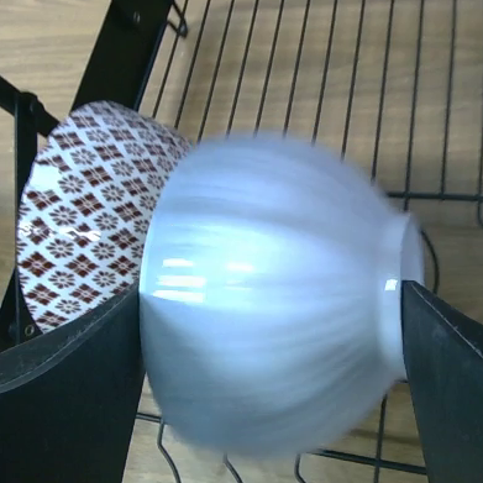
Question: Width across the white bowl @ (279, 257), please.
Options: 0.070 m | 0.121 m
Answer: 0.070 m

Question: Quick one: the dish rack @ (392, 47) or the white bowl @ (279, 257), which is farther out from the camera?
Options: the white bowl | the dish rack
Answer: the dish rack

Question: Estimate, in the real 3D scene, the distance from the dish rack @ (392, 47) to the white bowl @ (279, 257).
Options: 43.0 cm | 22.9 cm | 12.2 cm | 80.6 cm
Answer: 22.9 cm

